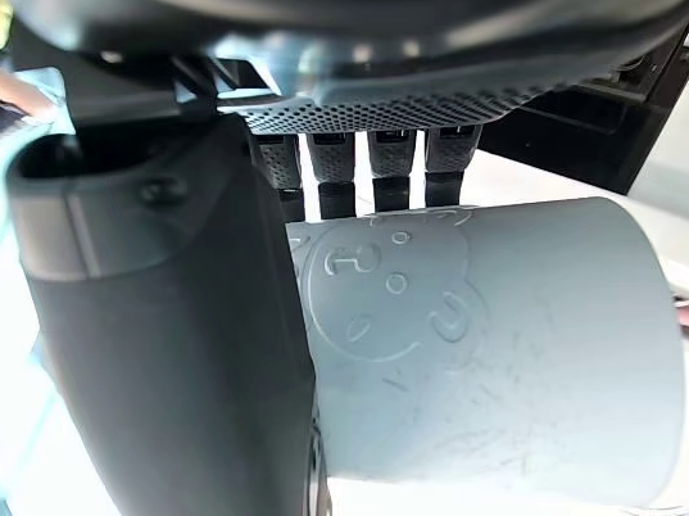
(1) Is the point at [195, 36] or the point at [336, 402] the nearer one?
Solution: point at [195, 36]
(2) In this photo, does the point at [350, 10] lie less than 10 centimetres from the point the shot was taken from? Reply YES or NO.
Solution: YES
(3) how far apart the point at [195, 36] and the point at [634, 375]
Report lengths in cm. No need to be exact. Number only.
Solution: 9
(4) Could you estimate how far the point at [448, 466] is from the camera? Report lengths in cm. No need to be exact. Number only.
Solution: 8
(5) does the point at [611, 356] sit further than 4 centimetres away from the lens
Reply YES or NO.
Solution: YES
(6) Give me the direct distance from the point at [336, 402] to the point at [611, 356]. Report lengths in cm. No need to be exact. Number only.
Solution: 6
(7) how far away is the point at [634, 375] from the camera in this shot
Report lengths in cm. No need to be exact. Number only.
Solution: 7
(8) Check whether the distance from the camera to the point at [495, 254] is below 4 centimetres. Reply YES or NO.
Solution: NO
